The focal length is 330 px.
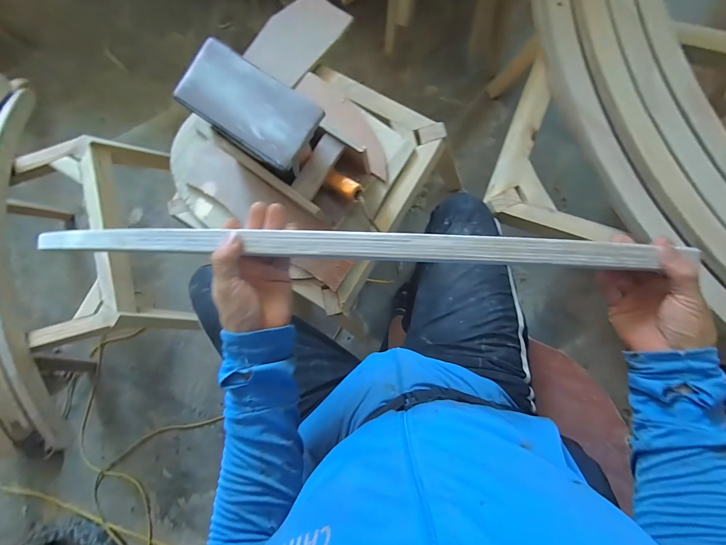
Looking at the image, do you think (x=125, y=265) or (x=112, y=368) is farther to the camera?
(x=112, y=368)

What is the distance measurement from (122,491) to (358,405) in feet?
3.860

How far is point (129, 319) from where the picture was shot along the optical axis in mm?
1095

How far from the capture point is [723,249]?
0.517m

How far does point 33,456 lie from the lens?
1.106 meters

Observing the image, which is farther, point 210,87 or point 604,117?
point 604,117

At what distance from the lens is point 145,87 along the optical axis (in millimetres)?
1240

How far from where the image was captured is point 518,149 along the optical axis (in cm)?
64.0

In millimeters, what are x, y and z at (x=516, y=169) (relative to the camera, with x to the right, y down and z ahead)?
(298, -201, 639)

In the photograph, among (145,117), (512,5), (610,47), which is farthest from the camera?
(145,117)

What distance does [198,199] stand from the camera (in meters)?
0.713

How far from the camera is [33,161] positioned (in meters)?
0.815

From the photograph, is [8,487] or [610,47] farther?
[8,487]

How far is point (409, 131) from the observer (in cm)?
67.3

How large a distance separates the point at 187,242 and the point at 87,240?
18.5 centimetres

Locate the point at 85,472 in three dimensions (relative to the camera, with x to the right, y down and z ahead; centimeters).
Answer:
(-94.2, 67.9, 111.6)

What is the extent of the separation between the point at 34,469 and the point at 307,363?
52.14 inches

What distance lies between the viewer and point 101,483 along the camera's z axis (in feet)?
3.600

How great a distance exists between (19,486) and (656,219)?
196.7 cm

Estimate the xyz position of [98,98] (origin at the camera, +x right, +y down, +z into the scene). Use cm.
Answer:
(-101.2, -66.5, 126.1)

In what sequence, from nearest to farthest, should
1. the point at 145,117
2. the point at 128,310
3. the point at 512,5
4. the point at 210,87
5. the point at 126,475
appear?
1. the point at 210,87
2. the point at 128,310
3. the point at 512,5
4. the point at 126,475
5. the point at 145,117

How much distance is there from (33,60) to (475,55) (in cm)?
159.1

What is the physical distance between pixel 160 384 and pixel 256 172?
2.967ft
